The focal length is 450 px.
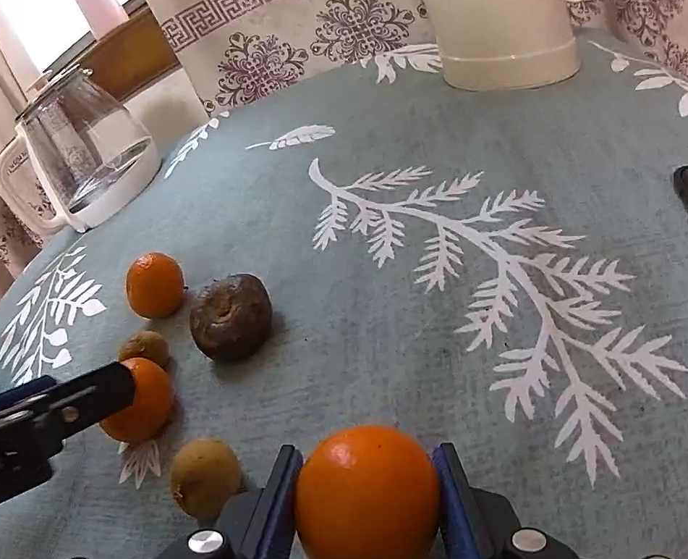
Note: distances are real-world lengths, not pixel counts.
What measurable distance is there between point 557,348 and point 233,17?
1.972 ft

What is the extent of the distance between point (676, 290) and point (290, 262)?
185 millimetres

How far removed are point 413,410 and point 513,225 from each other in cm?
9.9

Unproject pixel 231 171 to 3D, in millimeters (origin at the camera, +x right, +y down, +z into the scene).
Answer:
(-99, -96, 377)

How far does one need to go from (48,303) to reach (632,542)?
471 millimetres

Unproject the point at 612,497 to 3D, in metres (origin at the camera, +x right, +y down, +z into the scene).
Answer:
(0.073, 0.057, 0.094)

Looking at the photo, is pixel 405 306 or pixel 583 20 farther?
pixel 583 20

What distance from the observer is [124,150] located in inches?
20.31

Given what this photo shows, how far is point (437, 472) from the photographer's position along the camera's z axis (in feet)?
0.32

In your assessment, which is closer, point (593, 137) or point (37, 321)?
point (593, 137)

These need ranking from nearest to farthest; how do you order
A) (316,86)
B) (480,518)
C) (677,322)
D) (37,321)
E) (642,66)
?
(480,518) → (677,322) → (642,66) → (37,321) → (316,86)

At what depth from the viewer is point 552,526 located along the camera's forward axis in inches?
3.78

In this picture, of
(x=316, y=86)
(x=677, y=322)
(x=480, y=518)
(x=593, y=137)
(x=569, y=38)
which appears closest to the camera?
(x=480, y=518)

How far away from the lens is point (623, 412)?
11.0 centimetres

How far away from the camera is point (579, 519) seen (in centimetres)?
9.4

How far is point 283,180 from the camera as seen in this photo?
31.7cm

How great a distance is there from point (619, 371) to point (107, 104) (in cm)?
57.4

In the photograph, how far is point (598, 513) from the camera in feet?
0.30

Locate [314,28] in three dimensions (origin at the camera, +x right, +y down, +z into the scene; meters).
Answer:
(-0.044, -0.347, 0.544)

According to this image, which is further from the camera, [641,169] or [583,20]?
[583,20]

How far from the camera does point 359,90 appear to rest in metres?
0.42

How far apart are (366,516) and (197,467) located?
74 mm

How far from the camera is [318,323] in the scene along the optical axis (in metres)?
0.19
